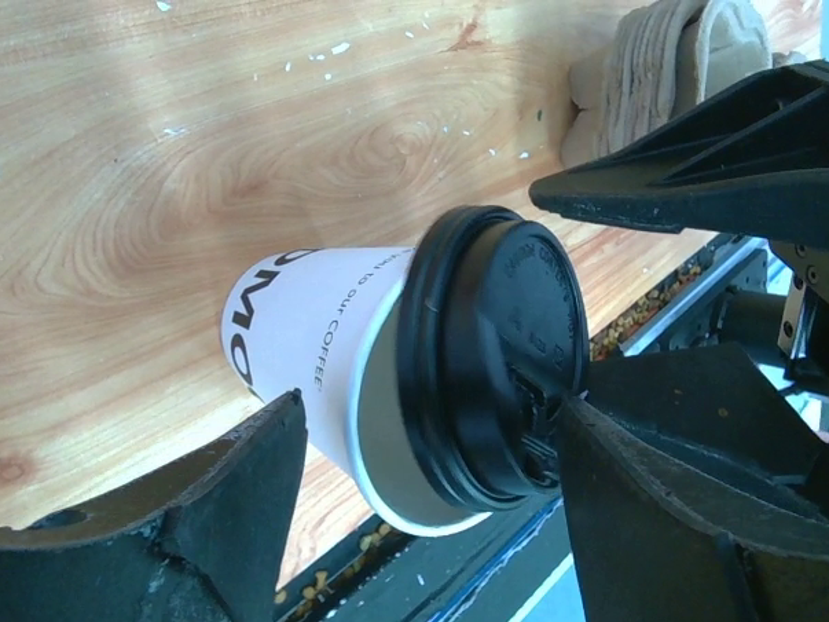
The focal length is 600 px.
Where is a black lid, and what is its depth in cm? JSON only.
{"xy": [492, 326], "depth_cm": 14.8}
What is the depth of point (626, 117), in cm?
29.5
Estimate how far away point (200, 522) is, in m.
0.080
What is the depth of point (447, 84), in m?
0.285
